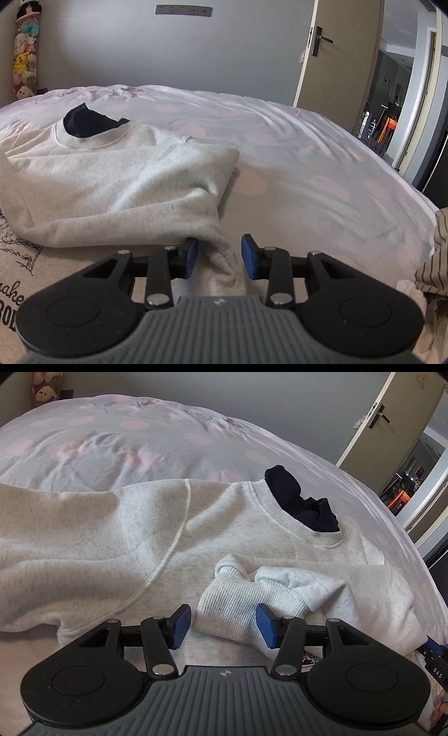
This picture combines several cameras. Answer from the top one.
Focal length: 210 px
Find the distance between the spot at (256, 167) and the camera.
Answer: Somewhere near 32.2cm.
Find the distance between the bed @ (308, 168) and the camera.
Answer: Somewhere near 35.1cm.
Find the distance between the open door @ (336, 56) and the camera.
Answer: Somewhere near 123.5cm.
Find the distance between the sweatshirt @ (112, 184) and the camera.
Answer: Somewhere near 20.9cm.
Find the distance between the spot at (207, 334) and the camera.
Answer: Somewhere near 4.2cm.
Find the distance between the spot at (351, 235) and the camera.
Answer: Somewhere near 22.3cm.
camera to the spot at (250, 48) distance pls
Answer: The spot at (250, 48) sits about 133.0cm away.
